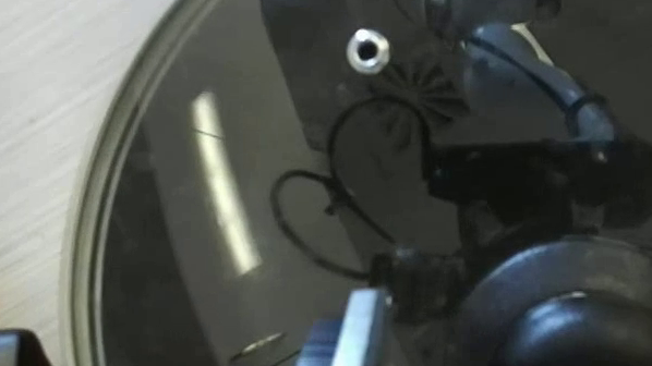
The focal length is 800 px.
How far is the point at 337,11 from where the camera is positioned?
0.650ft

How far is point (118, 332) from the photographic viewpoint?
22.7 centimetres

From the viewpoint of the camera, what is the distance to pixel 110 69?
1.089ft

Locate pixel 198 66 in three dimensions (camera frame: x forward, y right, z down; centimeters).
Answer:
(21.1, -3.1, -2.9)

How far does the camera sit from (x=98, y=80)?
333mm

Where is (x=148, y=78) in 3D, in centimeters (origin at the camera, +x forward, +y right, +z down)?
(21.5, -4.4, -2.6)

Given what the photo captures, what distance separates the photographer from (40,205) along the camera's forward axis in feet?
1.12

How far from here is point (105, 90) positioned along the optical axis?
333mm

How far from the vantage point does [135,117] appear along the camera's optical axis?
217 mm

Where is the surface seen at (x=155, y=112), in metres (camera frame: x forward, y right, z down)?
(0.216, -0.043, -0.018)

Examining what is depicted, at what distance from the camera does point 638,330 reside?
0.15 metres

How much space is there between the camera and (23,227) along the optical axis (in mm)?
345
